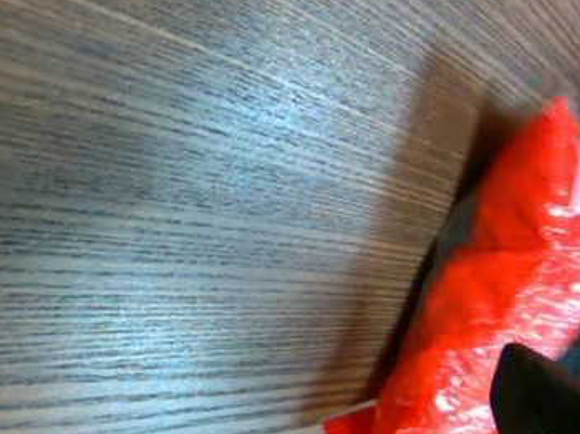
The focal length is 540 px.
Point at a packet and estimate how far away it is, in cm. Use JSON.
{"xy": [516, 297], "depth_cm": 16.2}
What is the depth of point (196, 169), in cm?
11.4
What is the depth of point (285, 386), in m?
0.16
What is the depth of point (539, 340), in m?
0.17
